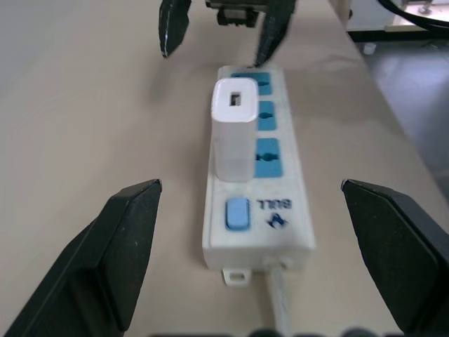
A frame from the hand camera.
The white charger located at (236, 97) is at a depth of 14.3 cm.
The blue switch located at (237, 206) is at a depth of 14.9 cm.
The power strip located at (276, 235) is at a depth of 14.1 cm.
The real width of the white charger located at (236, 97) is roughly 2.1 cm.
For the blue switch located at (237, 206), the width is 1.2 cm.
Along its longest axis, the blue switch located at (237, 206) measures 1.8 cm.
